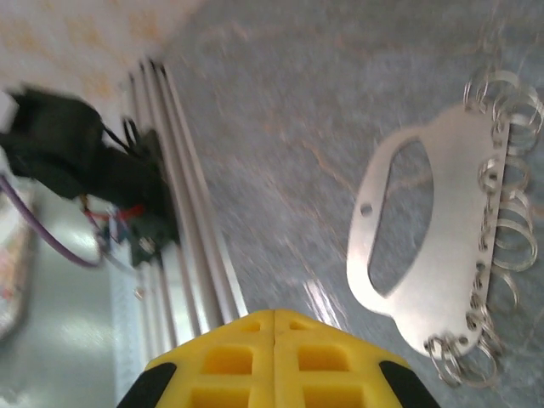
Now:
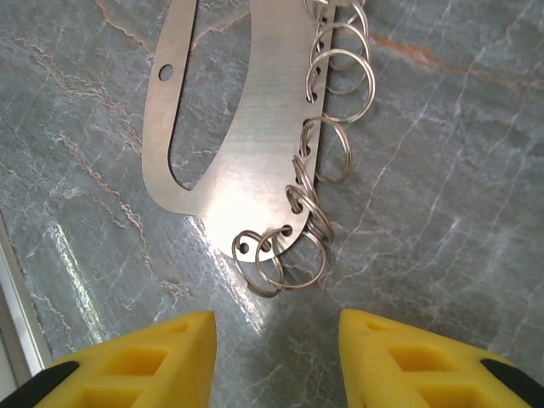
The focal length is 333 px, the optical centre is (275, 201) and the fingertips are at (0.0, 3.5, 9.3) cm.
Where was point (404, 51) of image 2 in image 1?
out of view
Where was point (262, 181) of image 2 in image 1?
[443, 301]
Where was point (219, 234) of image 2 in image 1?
[410, 334]
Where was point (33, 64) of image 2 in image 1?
[266, 188]
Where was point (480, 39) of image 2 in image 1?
out of view
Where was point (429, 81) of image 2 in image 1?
out of view
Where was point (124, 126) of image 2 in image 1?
[334, 242]
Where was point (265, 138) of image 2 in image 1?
[445, 270]
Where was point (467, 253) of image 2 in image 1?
out of view
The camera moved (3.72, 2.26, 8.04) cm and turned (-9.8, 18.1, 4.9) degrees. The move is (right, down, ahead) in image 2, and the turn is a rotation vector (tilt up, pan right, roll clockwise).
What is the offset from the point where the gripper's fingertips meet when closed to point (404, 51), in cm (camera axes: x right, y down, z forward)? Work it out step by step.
Match in image 1: out of view, so can't triangulate
Depth ~ 11.4 cm
Right of the camera = (x - centre x) * depth / focal length = (404 - 275) * 11.4 / 333 = 4.4 cm
Down from the camera = (y - centre y) * depth / focal length = (51 - 201) * 11.4 / 333 = -5.1 cm
From the fingertips = (right, down, depth) - fingertips = (4.4, -5.1, 11.4) - (0.0, 3.5, 9.3) = (4.4, -8.6, 2.1) cm
Between the fingers? no
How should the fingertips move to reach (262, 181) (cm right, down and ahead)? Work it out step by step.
Match in image 1: (443, 301)
Lens distortion: small
With the camera's turn undone = (443, 301) rotated by (9.8, -18.1, -4.9) degrees = (327, 226)
Shift in x = 327 - 262 = 65 px
Pixels from centre = 327 - 275 = 52 px
Depth = (focal length * move right - pixels from centre * move ahead) / shift = (333 * 3.72 - 52 * 8.04) / 65 = (1238.76 - 418.08) / 65 = 820.68 / 65 = 12.6 cm
Right of the camera = (x - centre x) * depth / focal length = (262 - 275) * 12.6 / 333 = -0.5 cm
Down from the camera = (y - centre y) * depth / focal length = (181 - 201) * 12.6 / 333 = -0.8 cm
From the fingertips = (right, down, depth) - fingertips = (-0.5, -0.8, 12.6) - (0.0, 3.5, 9.3) = (-0.5, -4.3, 3.3) cm
Between the fingers? no
